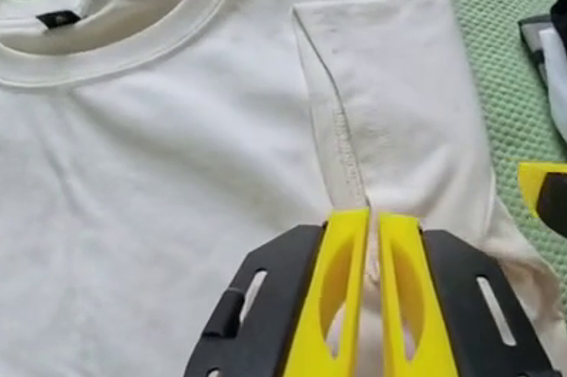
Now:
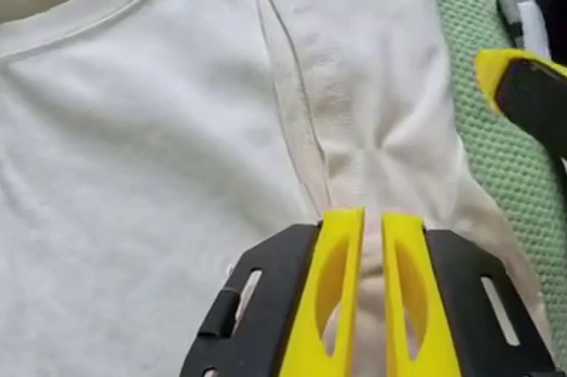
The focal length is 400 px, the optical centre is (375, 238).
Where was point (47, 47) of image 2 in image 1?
[109, 76]
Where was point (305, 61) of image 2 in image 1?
[345, 94]
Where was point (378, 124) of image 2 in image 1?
[411, 150]
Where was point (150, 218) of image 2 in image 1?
[192, 225]
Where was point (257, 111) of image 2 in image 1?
[292, 134]
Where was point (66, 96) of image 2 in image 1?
[124, 118]
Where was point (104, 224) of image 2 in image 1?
[152, 228]
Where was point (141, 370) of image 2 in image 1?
[174, 358]
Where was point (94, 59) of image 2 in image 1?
[149, 87]
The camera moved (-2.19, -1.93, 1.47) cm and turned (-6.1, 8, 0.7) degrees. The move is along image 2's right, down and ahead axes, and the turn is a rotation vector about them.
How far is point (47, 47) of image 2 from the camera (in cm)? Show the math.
Match in image 1: (109, 76)
Lens distortion: too large to triangulate
Depth by eye ~ 17.6 cm
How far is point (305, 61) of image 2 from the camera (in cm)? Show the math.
Match in image 1: (345, 94)
Lens distortion: too large to triangulate
Depth by eye ~ 25.1 cm
